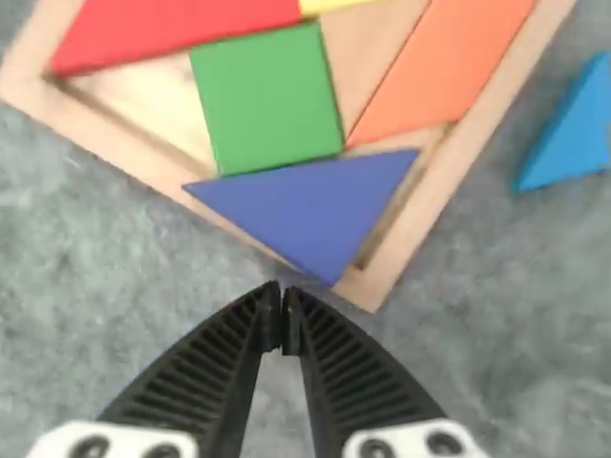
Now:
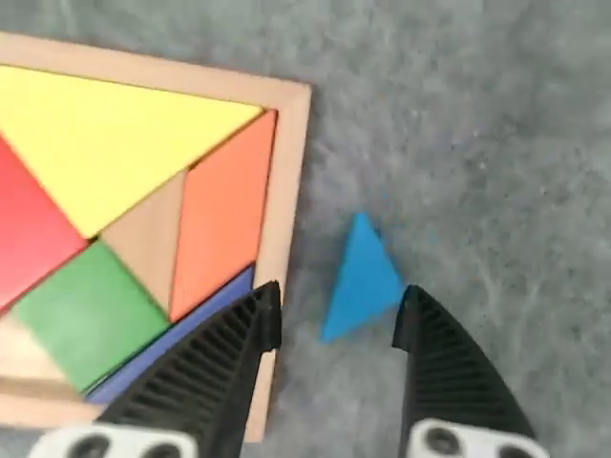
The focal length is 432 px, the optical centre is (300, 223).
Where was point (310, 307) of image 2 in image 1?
[503, 155]
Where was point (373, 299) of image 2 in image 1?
[587, 156]
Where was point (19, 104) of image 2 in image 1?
out of view
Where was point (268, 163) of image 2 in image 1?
out of view
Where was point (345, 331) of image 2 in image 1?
[532, 192]
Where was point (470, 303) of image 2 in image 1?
out of view
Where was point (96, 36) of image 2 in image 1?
out of view
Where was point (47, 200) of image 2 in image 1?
out of view
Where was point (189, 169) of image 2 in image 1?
out of view
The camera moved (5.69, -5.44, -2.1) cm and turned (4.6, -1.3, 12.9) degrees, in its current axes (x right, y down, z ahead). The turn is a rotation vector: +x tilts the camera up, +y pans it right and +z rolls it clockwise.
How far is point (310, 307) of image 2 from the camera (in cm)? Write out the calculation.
Same point in image 1: (503, 155)
Lens distortion: small
Corrected for the turn = (503, 155) rotated by (-4.6, 1.3, -12.9) degrees = (496, 145)
Disparity in x = 496 - 310 = 186 px
Pixels from centre = 496 - 300 = 196 px
Depth = (focal length × move right - pixels from centre × move ahead) / disparity = (432 × 5.69 - 196 × (-2.1)) / 186 = (2458.08 - (-411.6)) / 186 = 2869.68 / 186 = 15.4 cm
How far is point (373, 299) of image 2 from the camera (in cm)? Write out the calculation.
Same point in image 1: (587, 156)
Lens distortion: small
Corrected for the turn = (587, 156) rotated by (-4.6, 1.3, -12.9) degrees = (578, 127)
Disparity in x = 578 - 373 = 205 px
Pixels from centre = 578 - 300 = 278 px
Depth = (focal length × move right - pixels from centre × move ahead) / disparity = (432 × 5.69 - 278 × (-2.1)) / 205 = (2458.08 - (-583.8)) / 205 = 3041.88 / 205 = 14.8 cm
